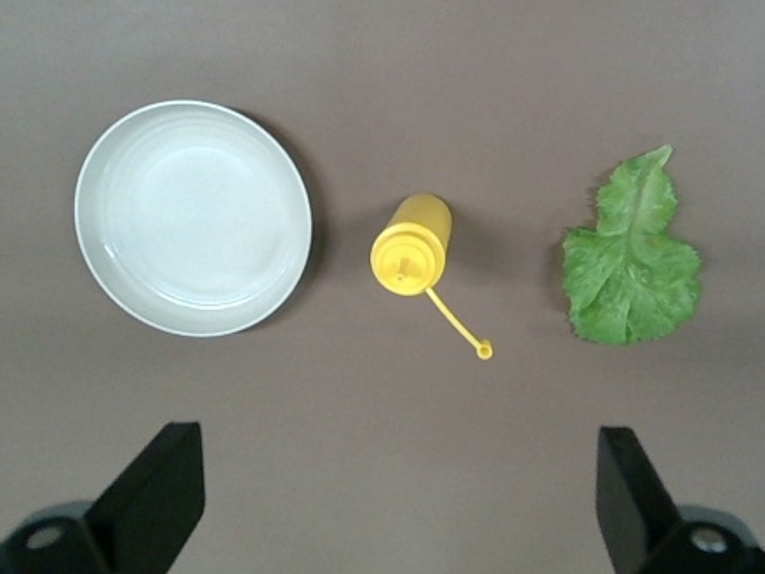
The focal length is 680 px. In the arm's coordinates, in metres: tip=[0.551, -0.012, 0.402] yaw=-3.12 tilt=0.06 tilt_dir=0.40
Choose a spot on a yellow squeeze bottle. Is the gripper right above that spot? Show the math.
Yellow squeeze bottle: pixel (409, 247)
Going straight down, the gripper lands at: (458, 203)
Error right in the image ≈ -0.026 m
Error up in the image ≈ -0.005 m
Image right, in the arm's axes = (cos(yaw), sin(yaw)) = (cos(-3.12), sin(-3.12)) = (-1.000, -0.022)
Image up, in the arm's axes = (-sin(yaw), cos(yaw)) = (0.022, -1.000)
Move = error right × image right + error up × image up = -0.026 × (-1.000, -0.022) + (-0.005) × (0.022, -1.000) = (0.026, 0.006) m
New position = tip + move = (0.551, -0.012) + (0.026, 0.006) = (0.577, -0.006) m
Distance to move = √(0.026² + 0.006²) = 0.027 m
Lined up (within 0.02 m)? 0.027 ≥ 0.02, so no
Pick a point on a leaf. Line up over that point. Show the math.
Leaf: pixel (630, 277)
Going straight down, the gripper lands at: (458, 203)
Error right in the image ≈ 0.140 m
Error up in the image ≈ -0.060 m
Image right, in the arm's axes = (cos(yaw), sin(yaw)) = (cos(-3.12), sin(-3.12)) = (-1.000, -0.022)
Image up, in the arm's axes = (-sin(yaw), cos(yaw)) = (0.022, -1.000)
Move = error right × image right + error up × image up = 0.140 × (-1.000, -0.022) + (-0.060) × (0.022, -1.000) = (-0.141, 0.057) m
New position = tip + move = (0.551, -0.012) + (-0.141, 0.057) = (0.410, 0.045) m
Distance to move = √((-0.141)² + 0.057²) = 0.152 m
Lined up before moving (within 0.02 m)? 0.152 ≥ 0.02, so no
